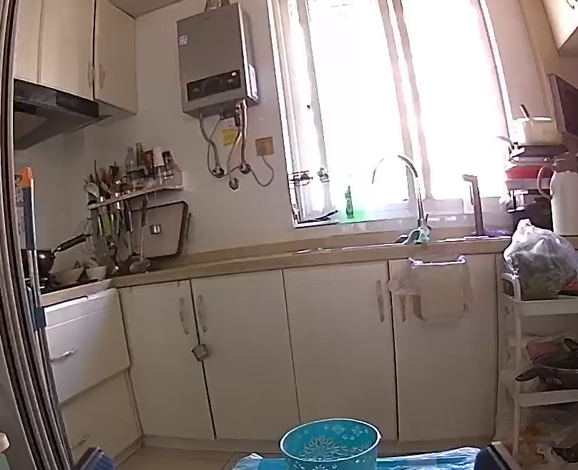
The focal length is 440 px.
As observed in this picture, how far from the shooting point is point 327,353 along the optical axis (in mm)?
1517

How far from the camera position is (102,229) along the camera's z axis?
7.078 ft

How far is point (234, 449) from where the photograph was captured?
1.625m

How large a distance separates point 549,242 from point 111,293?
1577 mm

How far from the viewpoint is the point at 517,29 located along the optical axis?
178.4cm

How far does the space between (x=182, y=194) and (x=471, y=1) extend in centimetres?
181.9

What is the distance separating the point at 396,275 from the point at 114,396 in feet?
3.941

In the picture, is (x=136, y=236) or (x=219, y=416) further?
(x=136, y=236)

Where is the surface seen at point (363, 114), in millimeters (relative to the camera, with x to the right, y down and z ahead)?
(353, -602, 2087)

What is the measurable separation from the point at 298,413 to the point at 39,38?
1.919m

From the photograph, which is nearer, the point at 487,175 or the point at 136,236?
the point at 487,175

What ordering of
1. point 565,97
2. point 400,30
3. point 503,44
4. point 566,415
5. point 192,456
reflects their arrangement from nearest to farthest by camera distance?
point 566,415 < point 565,97 < point 192,456 < point 503,44 < point 400,30

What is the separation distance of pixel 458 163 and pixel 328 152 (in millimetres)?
620

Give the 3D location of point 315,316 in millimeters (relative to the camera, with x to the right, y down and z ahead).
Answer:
(92, 286, 1528)

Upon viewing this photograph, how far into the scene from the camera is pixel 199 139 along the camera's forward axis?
7.180ft

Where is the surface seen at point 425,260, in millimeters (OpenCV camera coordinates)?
(445, 74, 1387)

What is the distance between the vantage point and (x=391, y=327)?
1.456 meters

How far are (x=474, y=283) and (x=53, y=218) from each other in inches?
79.99

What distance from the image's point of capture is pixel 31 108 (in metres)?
1.500

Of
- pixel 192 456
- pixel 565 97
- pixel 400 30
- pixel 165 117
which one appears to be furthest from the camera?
pixel 165 117

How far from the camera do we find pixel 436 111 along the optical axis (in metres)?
1.992

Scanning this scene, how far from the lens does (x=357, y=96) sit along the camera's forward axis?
2100mm

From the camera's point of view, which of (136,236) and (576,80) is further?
(136,236)
